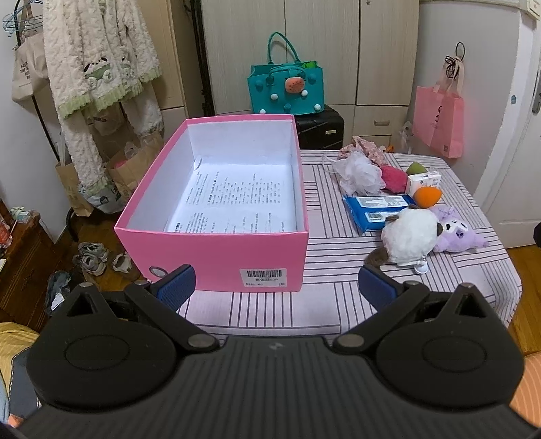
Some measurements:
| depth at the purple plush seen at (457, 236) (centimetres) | 31 |
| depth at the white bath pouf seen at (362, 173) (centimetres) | 40 |
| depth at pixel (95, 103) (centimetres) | 68 |
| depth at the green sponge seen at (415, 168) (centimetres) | 43 |
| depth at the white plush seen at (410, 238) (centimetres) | 29 |
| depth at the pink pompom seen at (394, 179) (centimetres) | 41 |
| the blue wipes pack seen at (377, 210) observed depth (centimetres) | 38 |
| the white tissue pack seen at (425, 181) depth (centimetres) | 40 |
